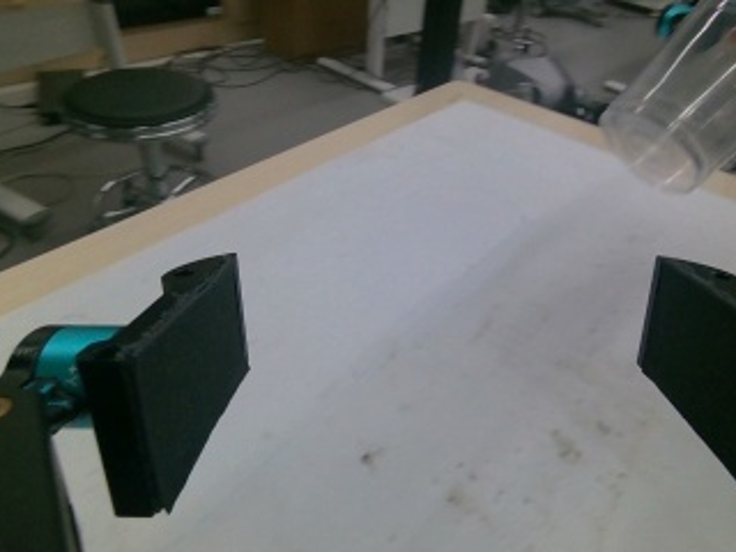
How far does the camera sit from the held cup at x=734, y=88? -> It's 178 millimeters away.
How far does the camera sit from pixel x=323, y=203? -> It's 462 millimeters away.
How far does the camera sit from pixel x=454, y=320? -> It's 358 millimeters away.
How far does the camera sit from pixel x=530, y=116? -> It's 697 millimeters away.
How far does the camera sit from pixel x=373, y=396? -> It's 305 millimeters away.
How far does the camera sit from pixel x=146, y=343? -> It's 69 millimeters away.
